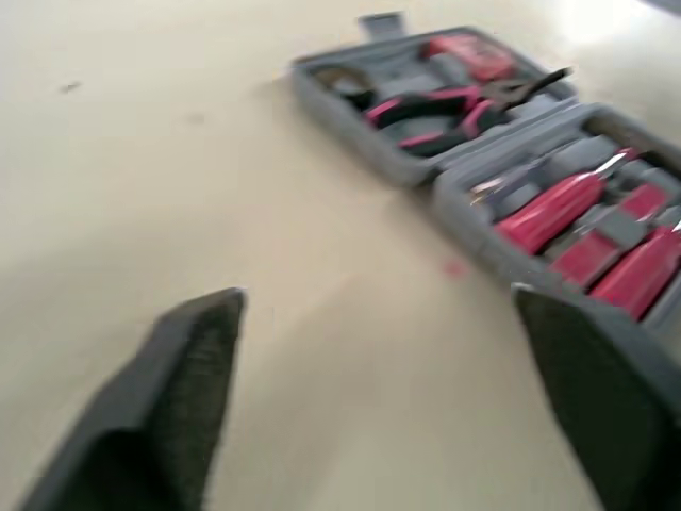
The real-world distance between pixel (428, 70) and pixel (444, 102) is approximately 5.8 cm.
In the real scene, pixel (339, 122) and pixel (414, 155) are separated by 4.4 cm, point to point.
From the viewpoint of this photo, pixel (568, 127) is 25.5 cm away.
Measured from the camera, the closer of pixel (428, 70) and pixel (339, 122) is pixel (339, 122).
